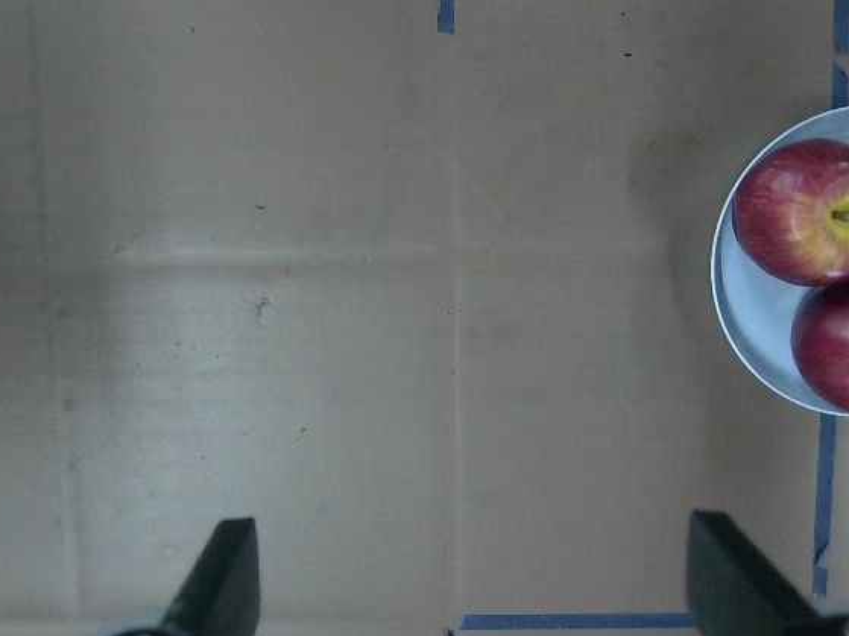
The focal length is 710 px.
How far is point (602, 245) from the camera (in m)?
0.43
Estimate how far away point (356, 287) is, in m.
0.44
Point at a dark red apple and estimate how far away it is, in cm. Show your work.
Position in the image: (816, 208)
Edges: (816, 138), (816, 284)
Size in the image = 284 - 138 = 146 px
Actual size ≈ 7.7 cm
Distance from the camera = focal length × actual size / size in the image = 710 × 7.7 / 146 = 37.4 cm
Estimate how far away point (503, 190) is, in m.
0.43
